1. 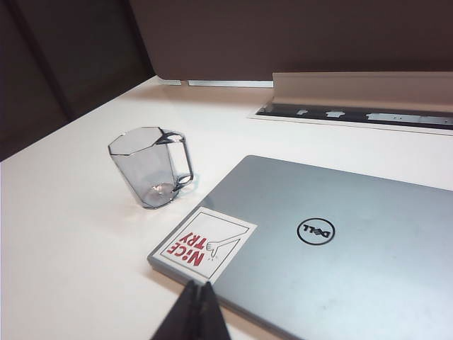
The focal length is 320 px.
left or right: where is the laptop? right
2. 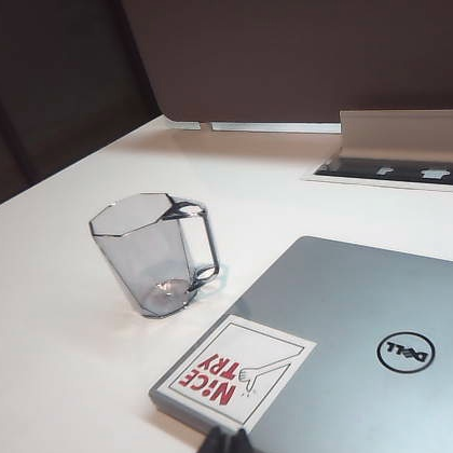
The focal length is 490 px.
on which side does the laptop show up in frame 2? right
